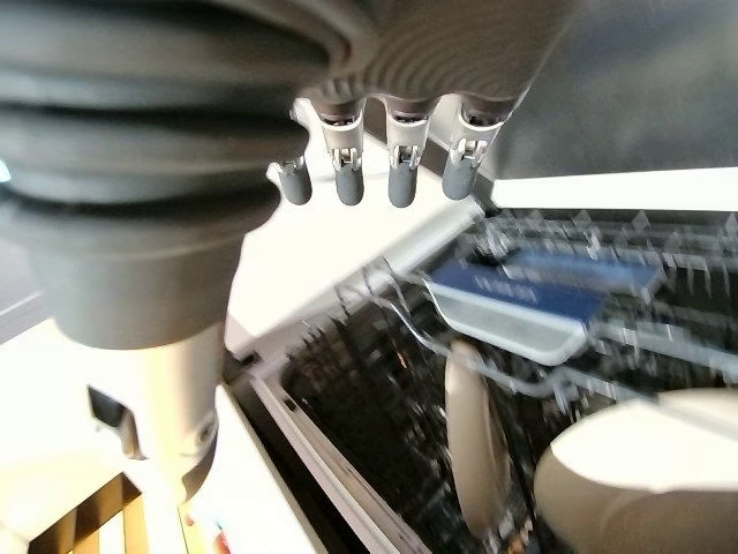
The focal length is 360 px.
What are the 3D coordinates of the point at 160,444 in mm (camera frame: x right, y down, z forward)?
(-45, 36, 87)

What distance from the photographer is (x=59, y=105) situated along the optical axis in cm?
4.5

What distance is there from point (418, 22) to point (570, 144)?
535 mm

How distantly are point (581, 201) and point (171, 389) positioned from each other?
0.614 meters

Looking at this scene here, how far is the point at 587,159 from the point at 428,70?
0.534m

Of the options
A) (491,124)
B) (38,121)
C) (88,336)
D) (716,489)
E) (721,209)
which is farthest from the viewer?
(721,209)

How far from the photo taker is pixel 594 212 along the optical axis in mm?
523

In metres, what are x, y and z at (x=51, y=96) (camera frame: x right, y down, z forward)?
(-0.037, -0.024, 0.044)

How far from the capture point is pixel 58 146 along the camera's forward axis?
46mm

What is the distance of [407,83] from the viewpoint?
77 millimetres

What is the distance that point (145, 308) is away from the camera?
0.064 meters

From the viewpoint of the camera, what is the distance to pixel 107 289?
0.196 ft

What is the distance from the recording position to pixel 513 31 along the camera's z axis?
0.068 metres

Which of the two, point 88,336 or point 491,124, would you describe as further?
point 491,124

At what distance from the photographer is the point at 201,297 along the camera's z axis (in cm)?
6.8

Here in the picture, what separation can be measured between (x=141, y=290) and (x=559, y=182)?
62.9 cm

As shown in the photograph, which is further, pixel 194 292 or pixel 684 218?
pixel 684 218
